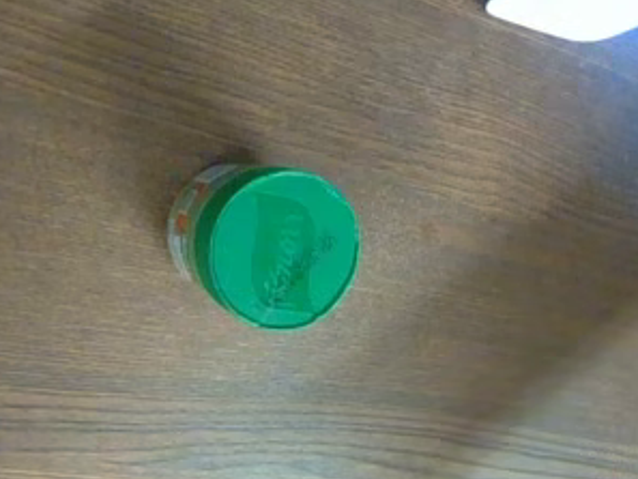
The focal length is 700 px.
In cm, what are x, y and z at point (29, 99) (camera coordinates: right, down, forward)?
(-13.2, -6.3, 31.0)

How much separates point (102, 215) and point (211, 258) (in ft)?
0.290

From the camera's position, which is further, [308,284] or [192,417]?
[192,417]

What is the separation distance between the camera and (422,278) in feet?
1.338

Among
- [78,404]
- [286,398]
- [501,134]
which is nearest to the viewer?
[78,404]

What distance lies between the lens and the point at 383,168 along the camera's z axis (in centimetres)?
38.8

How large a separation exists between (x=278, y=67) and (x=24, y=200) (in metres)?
0.140

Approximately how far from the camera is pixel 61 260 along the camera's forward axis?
326 mm

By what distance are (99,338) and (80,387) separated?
0.082ft

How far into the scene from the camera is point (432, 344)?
1.367 ft

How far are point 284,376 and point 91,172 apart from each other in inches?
5.82

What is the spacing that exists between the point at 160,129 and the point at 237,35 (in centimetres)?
6.2

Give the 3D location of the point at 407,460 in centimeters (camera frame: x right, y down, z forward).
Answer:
(5.1, 12.9, 41.9)

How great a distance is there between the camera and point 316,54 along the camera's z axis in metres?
0.364

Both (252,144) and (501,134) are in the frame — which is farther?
(501,134)

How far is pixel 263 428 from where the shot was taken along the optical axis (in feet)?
1.244

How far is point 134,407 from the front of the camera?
1.145 feet

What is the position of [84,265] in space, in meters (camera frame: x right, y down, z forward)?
(-0.111, 0.012, 0.331)

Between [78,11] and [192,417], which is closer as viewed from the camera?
[78,11]

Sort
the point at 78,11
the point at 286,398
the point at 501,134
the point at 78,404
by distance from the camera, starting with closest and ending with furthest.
1. the point at 78,11
2. the point at 78,404
3. the point at 286,398
4. the point at 501,134

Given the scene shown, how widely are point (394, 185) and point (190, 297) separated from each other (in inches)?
5.06

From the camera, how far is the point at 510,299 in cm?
43.6

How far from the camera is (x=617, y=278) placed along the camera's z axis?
0.470 metres
